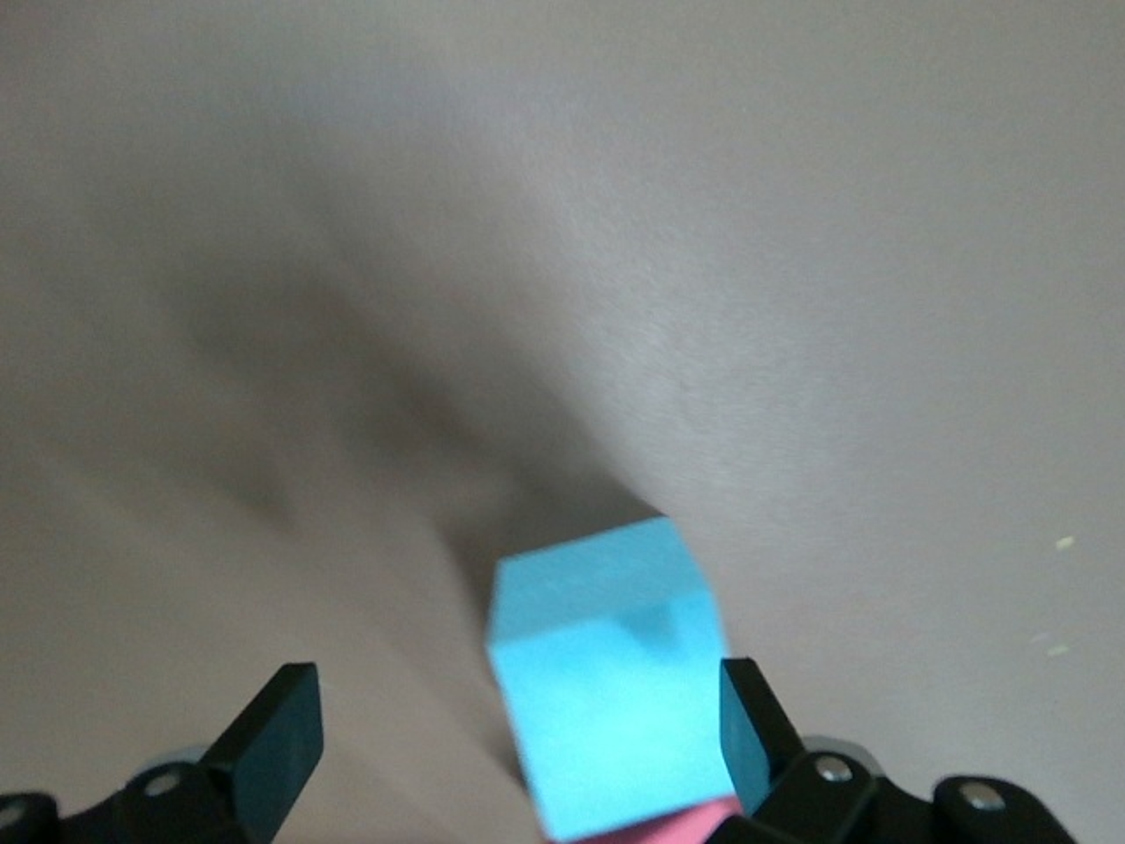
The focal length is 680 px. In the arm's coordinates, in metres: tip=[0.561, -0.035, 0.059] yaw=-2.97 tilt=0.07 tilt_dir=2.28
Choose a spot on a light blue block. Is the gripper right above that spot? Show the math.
Light blue block: at (607, 646)
Going straight down, the gripper lands at: (522, 651)
Offset right in the image ≈ 0.022 m
Offset up in the image ≈ 0.001 m
Image right, in the arm's axes = (cos(yaw), sin(yaw)) = (cos(-2.97), sin(-2.97)) = (-0.985, -0.171)
Image up, in the arm's axes = (-sin(yaw), cos(yaw)) = (0.171, -0.985)
Move = offset right * image right + offset up * image up = 0.022 * (-0.985, -0.171) + 0.001 * (0.171, -0.985) = (-0.021, -0.005) m
New position = tip + move = (0.561, -0.035) + (-0.021, -0.005) = (0.540, -0.040) m
Distance to move = sqrt((-0.021)^2 + (-0.005)^2) = 0.022 m
Lined up (within 0.02 m)? 0.022 >= 0.02, so no
